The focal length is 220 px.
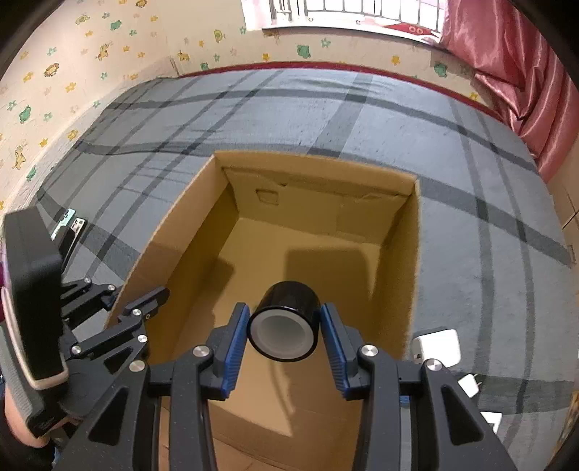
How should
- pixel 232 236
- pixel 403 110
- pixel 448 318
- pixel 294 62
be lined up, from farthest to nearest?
pixel 294 62 → pixel 403 110 → pixel 232 236 → pixel 448 318

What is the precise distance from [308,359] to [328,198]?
0.17 meters

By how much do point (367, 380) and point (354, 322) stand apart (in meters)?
0.17

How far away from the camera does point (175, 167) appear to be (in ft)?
1.36

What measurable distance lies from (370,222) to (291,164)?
0.11 meters

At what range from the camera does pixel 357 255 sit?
26.2cm

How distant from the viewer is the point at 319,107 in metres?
0.46

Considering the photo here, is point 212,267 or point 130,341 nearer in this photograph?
point 130,341

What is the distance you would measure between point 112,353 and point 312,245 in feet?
0.79

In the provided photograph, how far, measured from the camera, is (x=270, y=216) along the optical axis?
290 millimetres

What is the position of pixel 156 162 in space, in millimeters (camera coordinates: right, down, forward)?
(-310, -215, 439)

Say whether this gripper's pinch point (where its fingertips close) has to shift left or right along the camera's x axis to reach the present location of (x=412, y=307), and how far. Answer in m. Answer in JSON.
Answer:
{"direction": "right", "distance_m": 0.075}

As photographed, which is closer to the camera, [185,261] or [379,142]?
[185,261]

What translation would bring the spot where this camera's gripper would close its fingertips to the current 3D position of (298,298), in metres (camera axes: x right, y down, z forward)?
(0.005, -0.012, -0.015)

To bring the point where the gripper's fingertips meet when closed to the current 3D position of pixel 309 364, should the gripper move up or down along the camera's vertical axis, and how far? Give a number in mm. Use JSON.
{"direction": "down", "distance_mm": 79}

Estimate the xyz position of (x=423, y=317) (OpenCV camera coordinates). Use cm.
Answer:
(15.7, 7.5, 21.3)

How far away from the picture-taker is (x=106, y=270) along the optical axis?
295mm

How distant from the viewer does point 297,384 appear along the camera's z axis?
198 mm

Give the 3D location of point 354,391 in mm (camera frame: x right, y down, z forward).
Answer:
(23, 48, 63)

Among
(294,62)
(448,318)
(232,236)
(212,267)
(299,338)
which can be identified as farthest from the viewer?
(294,62)

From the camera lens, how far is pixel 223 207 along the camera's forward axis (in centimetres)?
26.8

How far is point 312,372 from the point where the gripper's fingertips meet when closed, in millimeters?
116

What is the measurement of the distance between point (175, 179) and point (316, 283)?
1.132ft

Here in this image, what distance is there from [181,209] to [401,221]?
0.727 feet

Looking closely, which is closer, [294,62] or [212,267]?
[212,267]

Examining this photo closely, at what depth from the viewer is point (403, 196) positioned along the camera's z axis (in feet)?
0.61

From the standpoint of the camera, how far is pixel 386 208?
0.21 m
